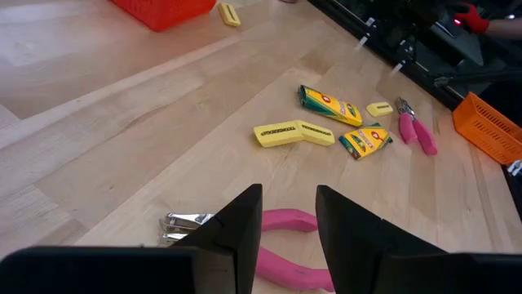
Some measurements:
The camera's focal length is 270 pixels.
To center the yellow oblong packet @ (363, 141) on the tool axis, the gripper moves 0.12 m right and 0.06 m down.
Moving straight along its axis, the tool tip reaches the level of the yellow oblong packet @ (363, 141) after 0.24 m.
